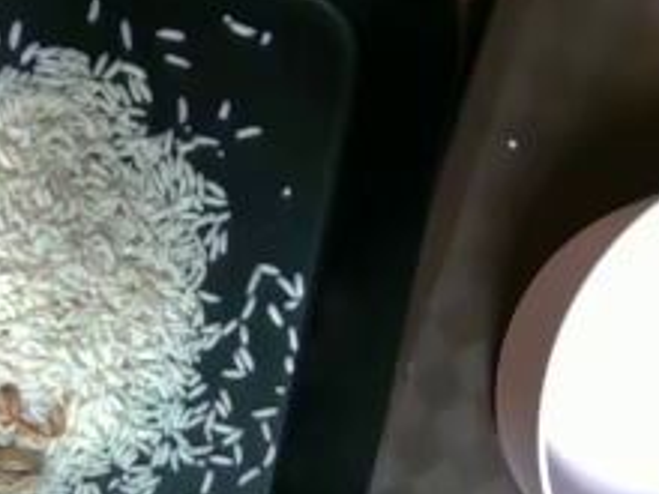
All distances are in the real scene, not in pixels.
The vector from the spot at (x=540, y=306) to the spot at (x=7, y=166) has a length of 13.4 centimeters.
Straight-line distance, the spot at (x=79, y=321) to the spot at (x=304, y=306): 5.9 centimeters.
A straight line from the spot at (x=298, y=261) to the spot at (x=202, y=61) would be 5.6 centimeters long.
